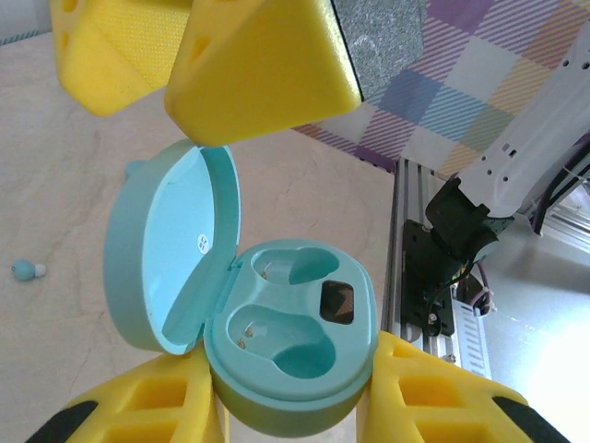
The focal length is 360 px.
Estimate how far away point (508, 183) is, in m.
0.375
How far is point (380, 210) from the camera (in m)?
0.600
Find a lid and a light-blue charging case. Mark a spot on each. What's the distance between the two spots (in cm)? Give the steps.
Lid: at (172, 230), depth ≈ 8.2 cm
Light-blue charging case: at (293, 392), depth ≈ 6.6 cm
Difference in the image plane ≈ 4.0 cm
Depth difference = 8.2 - 6.6 = 1.6 cm
Straight-line distance = √(difference in the image plane² + depth difference²) = √(4.0² + 1.6²) = 4.3 cm
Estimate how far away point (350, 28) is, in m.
0.067
